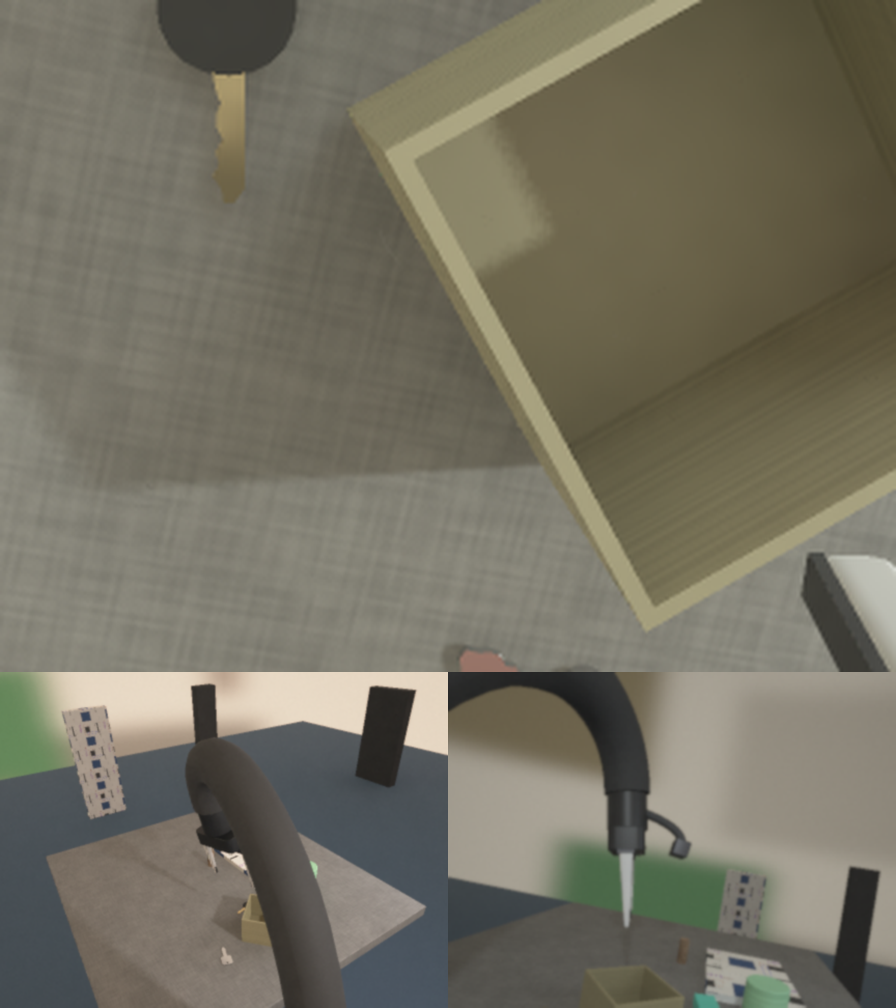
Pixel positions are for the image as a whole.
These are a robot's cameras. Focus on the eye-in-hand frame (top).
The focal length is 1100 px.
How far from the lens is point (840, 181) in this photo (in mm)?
232

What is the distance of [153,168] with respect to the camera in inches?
8.26

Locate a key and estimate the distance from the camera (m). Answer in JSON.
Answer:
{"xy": [228, 28], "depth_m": 0.201}

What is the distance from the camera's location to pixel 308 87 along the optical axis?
0.210 meters

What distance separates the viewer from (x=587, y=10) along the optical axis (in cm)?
17.6

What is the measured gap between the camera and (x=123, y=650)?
9.38 inches

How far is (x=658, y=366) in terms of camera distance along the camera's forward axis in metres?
0.237

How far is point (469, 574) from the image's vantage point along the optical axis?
247mm

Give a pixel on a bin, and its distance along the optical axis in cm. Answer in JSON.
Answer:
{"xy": [769, 213], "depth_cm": 23.2}

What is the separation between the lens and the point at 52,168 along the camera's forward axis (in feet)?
0.677
